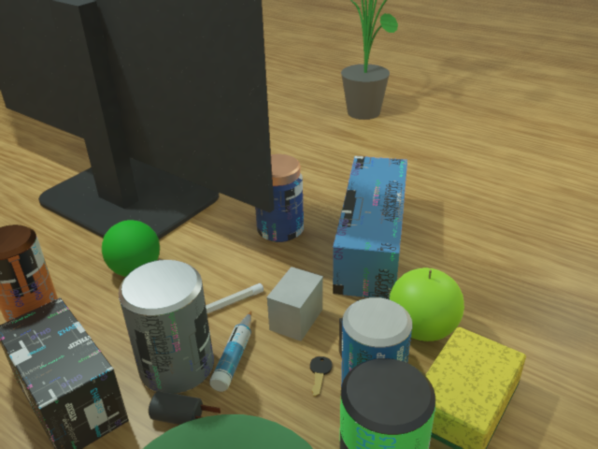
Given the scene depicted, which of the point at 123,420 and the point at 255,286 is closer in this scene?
the point at 123,420

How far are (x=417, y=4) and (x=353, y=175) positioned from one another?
1058mm

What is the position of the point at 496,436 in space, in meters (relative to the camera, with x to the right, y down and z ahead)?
(0.173, 0.185, 0.528)

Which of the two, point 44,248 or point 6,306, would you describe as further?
point 44,248

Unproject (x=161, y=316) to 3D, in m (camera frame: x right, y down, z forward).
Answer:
(-0.117, 0.078, 0.513)

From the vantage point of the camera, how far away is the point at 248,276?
28.16 inches

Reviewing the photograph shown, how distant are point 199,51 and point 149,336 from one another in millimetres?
296

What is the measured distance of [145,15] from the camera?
0.650 m

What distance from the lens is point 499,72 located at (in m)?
1.222

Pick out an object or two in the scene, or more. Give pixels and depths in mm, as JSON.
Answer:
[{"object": "box", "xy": [370, 228], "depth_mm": 671}, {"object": "monitor", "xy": [145, 103], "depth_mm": 726}]

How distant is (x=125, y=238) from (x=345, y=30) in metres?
0.981

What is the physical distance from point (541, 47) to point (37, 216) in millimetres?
1099

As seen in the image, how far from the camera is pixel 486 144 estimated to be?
0.971 m

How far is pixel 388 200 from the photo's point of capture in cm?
71.7

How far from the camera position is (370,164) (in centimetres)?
79.0

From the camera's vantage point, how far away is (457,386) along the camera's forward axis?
0.524m

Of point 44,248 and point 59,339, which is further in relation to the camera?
point 44,248

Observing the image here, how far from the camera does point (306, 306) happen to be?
2.024 feet
